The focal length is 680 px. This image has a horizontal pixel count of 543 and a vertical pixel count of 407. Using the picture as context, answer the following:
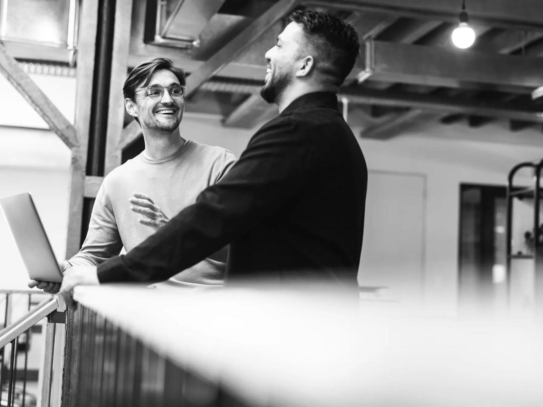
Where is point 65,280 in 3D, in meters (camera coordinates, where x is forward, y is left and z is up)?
(1.42, 0.43, -0.16)

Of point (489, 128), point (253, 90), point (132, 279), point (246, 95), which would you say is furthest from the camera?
point (489, 128)

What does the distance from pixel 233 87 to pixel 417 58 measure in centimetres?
178

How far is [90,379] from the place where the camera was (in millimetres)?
1516

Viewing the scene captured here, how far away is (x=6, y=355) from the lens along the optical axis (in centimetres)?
666

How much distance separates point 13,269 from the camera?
7.84 m

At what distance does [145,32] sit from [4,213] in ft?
9.12

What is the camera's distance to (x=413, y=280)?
8.29 m

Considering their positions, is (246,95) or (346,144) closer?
(346,144)

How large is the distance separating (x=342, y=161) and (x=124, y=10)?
2659 mm

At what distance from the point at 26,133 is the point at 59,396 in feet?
16.2

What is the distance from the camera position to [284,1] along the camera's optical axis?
3506 millimetres

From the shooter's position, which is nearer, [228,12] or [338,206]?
[338,206]

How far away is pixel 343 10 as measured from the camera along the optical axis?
15.6ft

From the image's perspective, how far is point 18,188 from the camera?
26.1 feet

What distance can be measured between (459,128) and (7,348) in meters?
5.77

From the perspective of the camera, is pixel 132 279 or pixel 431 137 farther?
pixel 431 137

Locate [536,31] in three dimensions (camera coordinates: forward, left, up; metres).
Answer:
(4.42, -1.74, 1.13)

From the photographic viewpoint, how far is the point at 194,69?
4.53 meters

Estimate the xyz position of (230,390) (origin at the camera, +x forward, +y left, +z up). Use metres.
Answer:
(0.65, 0.04, -0.18)

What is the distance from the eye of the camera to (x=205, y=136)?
25.8 ft

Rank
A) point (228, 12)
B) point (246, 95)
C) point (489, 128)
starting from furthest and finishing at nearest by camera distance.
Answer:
point (489, 128) → point (246, 95) → point (228, 12)

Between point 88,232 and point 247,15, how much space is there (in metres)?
2.52
